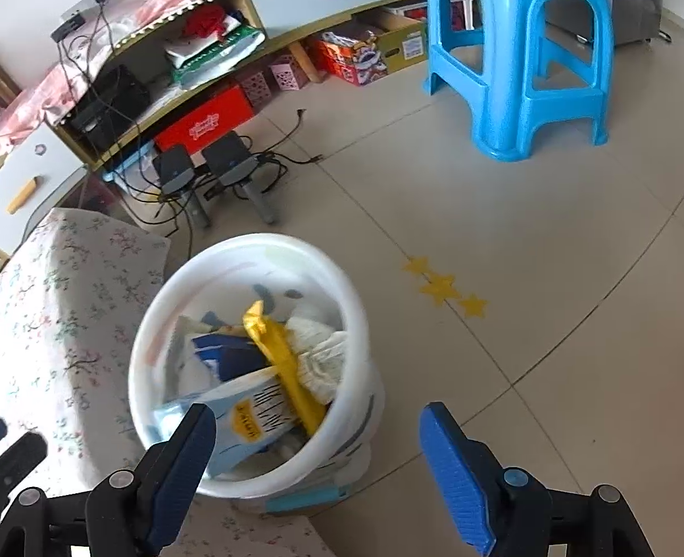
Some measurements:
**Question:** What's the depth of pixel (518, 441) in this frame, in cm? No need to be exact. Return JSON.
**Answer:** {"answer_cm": 41}

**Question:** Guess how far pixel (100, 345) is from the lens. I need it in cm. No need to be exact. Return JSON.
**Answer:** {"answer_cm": 29}

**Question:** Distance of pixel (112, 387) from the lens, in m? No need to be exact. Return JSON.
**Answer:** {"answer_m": 0.26}

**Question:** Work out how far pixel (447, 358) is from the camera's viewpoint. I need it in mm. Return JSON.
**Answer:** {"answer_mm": 492}

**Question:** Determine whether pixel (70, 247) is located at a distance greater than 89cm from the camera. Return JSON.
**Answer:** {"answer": false}

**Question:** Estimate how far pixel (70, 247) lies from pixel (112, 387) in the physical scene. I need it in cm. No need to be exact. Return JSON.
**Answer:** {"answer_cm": 23}

